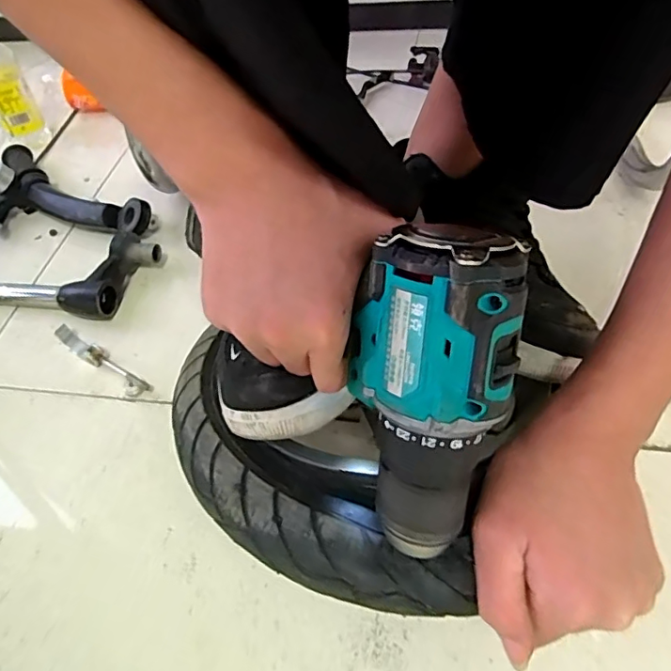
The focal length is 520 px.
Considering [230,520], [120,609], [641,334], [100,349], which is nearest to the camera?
[641,334]

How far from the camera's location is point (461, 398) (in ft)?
0.712

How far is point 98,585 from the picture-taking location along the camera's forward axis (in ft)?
1.204

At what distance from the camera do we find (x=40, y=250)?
1.903 feet

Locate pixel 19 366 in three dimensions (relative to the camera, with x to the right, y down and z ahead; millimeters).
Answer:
(-296, 27, 477)

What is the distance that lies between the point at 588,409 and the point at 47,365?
442mm

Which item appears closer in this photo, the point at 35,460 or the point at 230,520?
the point at 230,520

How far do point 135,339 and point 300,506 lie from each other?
0.286 metres

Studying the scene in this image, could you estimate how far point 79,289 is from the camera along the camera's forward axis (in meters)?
0.494

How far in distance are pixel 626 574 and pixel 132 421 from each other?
0.348m

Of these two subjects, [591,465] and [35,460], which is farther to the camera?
[35,460]

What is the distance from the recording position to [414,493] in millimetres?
252

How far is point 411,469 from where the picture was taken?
242mm

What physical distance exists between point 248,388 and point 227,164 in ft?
0.391

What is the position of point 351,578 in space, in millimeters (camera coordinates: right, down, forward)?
(6, 113, 267)

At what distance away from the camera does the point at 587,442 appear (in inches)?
10.36

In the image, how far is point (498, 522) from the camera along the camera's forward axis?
0.861ft

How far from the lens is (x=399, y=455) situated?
0.791 ft

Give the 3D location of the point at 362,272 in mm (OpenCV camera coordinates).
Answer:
(12, -30, 240)

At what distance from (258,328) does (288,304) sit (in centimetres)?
1.8

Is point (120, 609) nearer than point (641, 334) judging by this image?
No

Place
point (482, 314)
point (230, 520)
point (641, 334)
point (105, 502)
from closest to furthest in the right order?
1. point (482, 314)
2. point (641, 334)
3. point (230, 520)
4. point (105, 502)

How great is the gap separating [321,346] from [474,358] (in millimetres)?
65
